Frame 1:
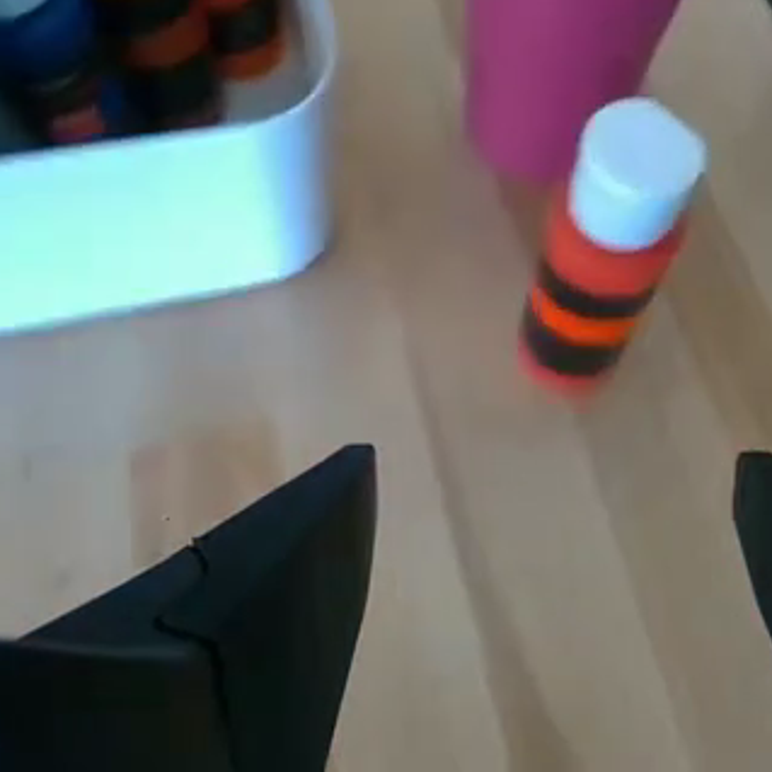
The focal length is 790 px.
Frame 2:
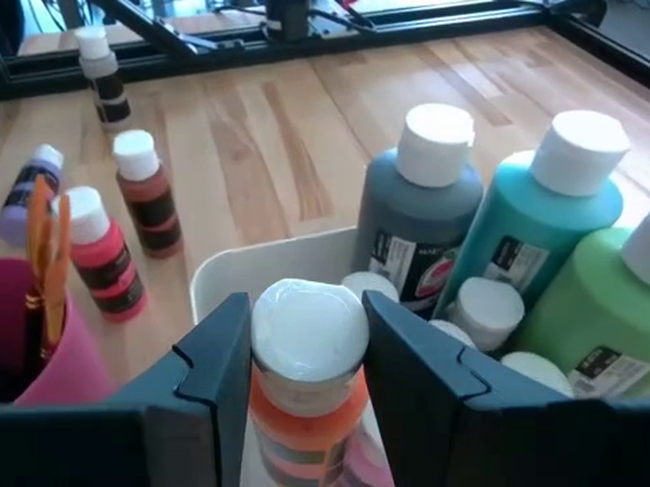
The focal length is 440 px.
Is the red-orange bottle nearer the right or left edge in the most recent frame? left
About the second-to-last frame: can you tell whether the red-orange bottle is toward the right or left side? right
